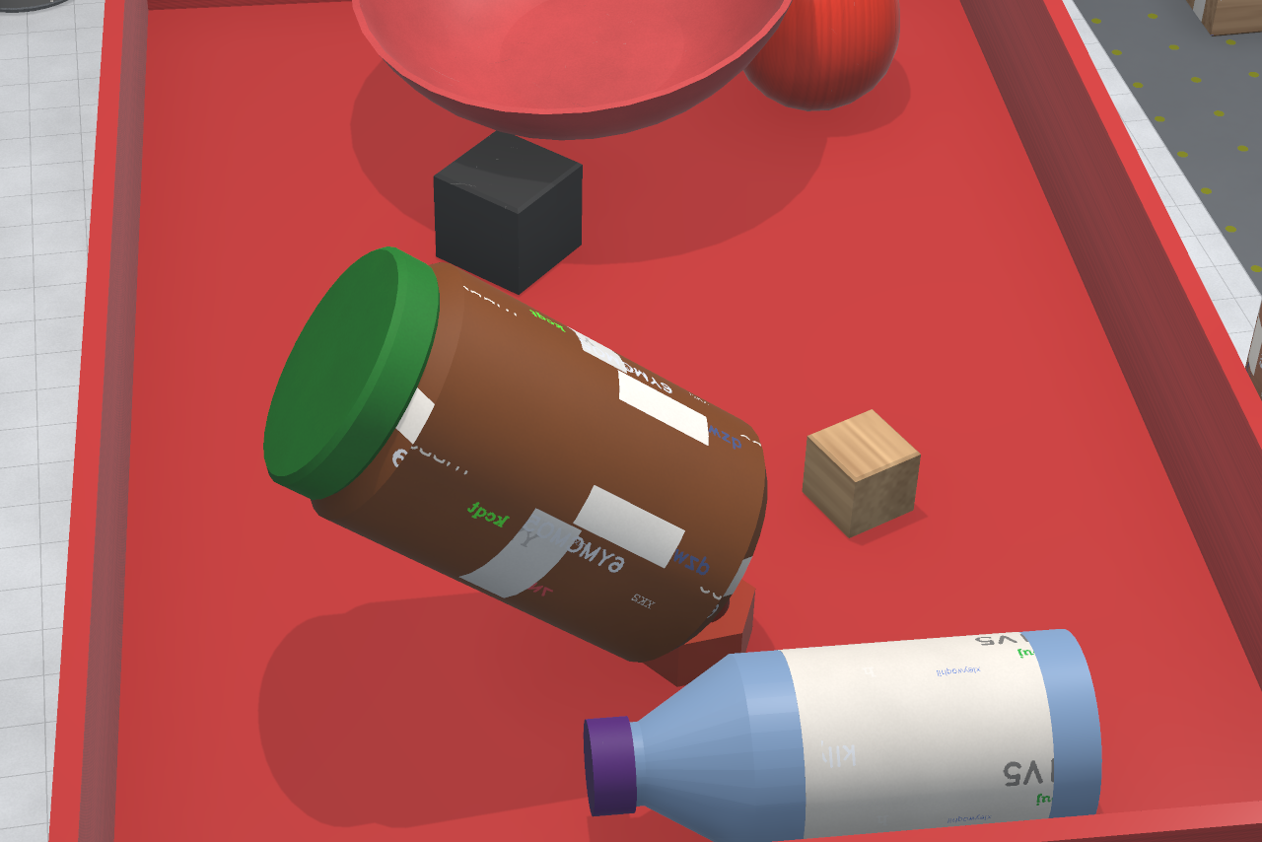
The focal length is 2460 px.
In this photo, of the block at [861, 473] and the jar at [517, 456], the one closer to the camera is the jar.
Comparing the bottle at [862, 740] with the cube at [508, 211], the object at greater depth is the cube.
Relative to the camera, point [726, 119] sits at a depth of 110 cm.
Of point [934, 175] and point [880, 492], the lower depth value goes to point [880, 492].
